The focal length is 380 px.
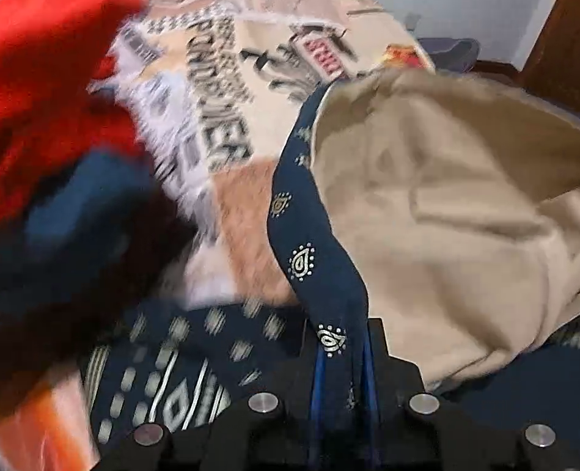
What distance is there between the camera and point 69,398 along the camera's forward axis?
22.1 centimetres

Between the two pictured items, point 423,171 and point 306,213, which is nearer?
point 306,213

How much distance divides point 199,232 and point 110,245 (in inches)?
4.87

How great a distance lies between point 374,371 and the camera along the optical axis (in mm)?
84

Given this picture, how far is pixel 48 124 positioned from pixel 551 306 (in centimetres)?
24.7

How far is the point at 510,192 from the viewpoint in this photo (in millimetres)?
176

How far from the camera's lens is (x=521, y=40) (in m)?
1.699

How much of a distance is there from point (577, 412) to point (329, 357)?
19.4 centimetres

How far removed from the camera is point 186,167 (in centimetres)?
33.5

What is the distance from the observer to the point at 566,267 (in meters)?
0.153

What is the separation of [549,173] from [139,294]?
0.844 feet

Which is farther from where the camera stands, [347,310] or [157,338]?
[157,338]

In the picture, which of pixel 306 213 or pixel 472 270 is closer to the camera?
pixel 306 213

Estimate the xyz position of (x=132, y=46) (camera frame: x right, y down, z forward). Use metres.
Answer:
(-0.240, -0.271, 0.464)

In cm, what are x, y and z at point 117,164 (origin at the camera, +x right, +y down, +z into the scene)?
(-7.9, -3.2, 15.6)

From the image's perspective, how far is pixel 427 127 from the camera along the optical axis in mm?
176

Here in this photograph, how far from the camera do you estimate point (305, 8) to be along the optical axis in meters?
0.563

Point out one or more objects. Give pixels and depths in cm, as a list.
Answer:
- large garment (467,222): 16.2 cm
- bed cover (222,105): 38.2 cm
